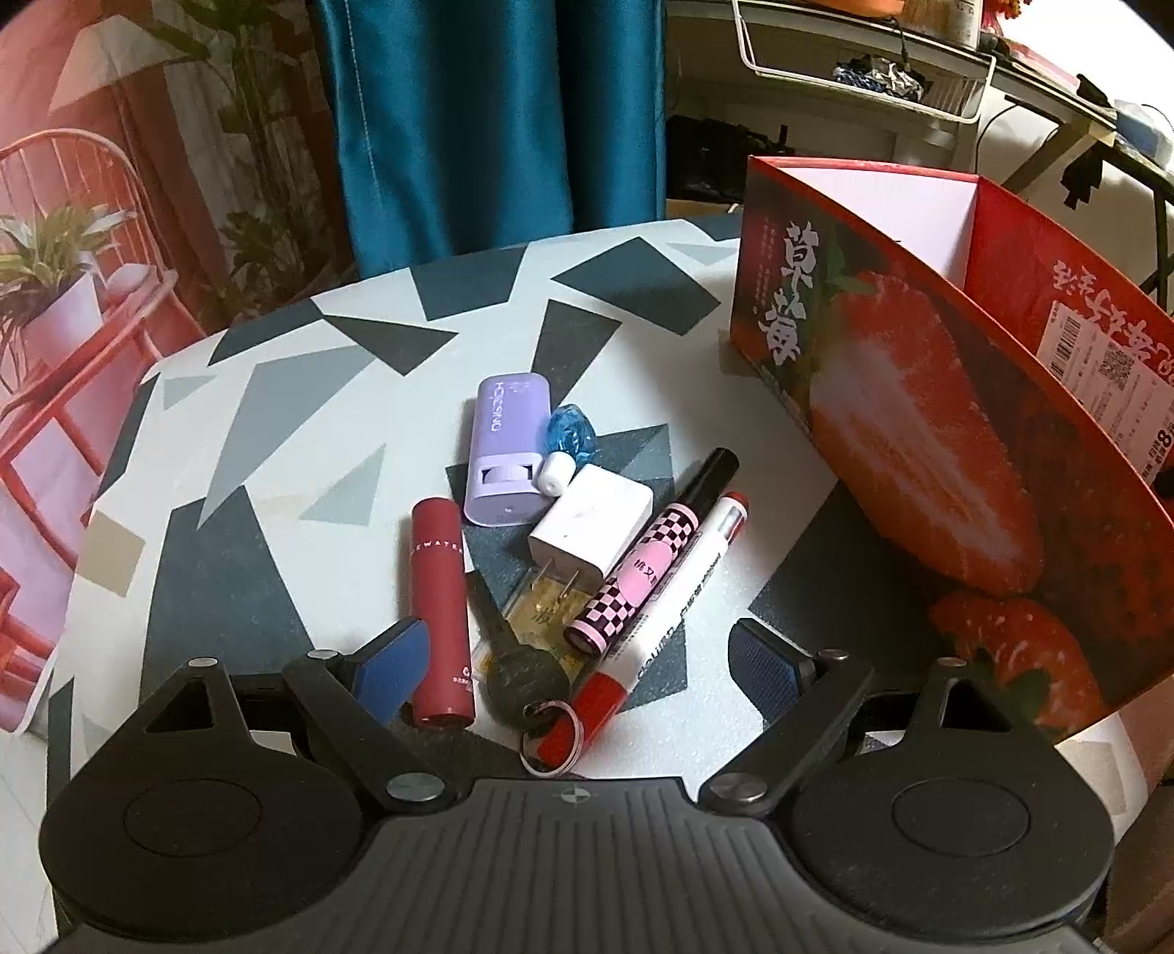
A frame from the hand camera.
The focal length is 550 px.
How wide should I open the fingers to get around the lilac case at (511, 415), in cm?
About 3.5 centimetres.

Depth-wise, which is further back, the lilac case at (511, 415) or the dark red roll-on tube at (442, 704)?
The lilac case.

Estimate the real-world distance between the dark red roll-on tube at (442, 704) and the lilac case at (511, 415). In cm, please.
About 14.4 centimetres.

